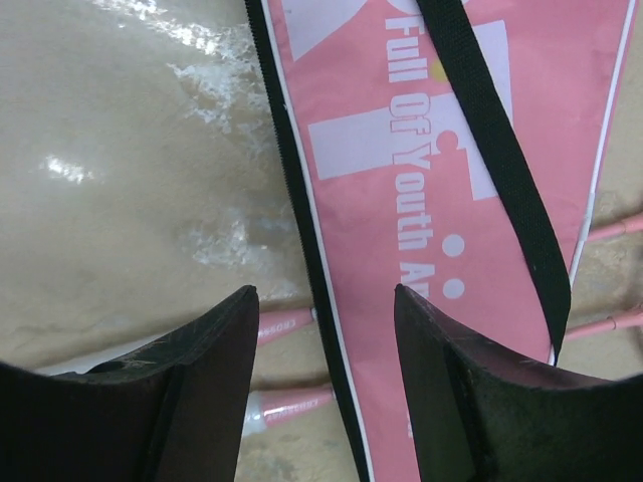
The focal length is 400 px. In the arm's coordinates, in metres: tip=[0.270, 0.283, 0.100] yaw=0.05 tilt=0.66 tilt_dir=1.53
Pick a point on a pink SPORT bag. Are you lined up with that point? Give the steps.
Pink SPORT bag: pixel (443, 136)
Where the gripper would land if lowered straight down: (319, 257)
Gap right in the picture ~ 0.061 m
Gap up in the picture ~ 0.061 m
Picture right, in the arm's axes = (cos(yaw), sin(yaw)) = (cos(0.05), sin(0.05)) = (0.999, 0.050)
Picture up, in the arm's axes = (-sin(yaw), cos(yaw)) = (-0.050, 0.999)
Move = gap right * picture right + gap up * picture up = 0.061 * (0.999, 0.050) + 0.061 * (-0.050, 0.999) = (0.058, 0.064) m
New position = tip + move = (0.270, 0.283) + (0.058, 0.064) = (0.328, 0.347) m
Length of the move = sqrt(0.058**2 + 0.064**2) = 0.086 m
Lined up (within 0.02 m)? 0.086 >= 0.02, so no
